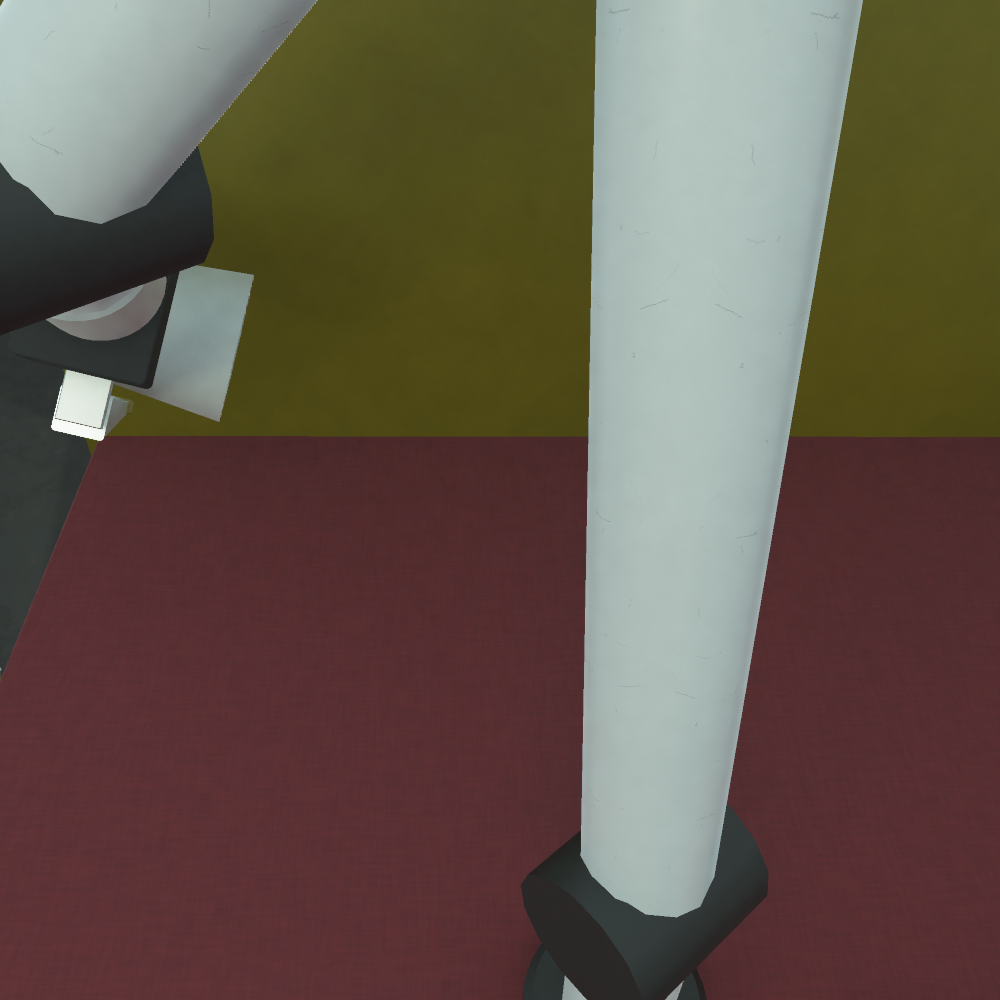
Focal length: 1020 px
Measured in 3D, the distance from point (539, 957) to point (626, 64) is 15.6 inches.
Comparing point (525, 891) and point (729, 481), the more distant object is point (525, 891).
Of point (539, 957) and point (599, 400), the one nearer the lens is point (599, 400).
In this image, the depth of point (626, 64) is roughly 7.1 inches.
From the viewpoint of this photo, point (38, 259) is 9.2 inches away.
